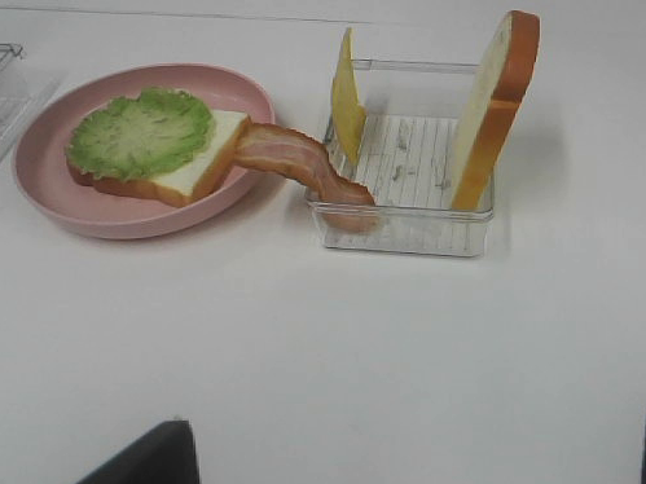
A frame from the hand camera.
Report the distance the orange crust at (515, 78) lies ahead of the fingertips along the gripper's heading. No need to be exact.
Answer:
The orange crust at (515, 78) is 322 millimeters ahead.
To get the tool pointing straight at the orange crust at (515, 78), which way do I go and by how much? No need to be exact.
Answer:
Translate 72 millimeters to the right and 49 millimeters up.
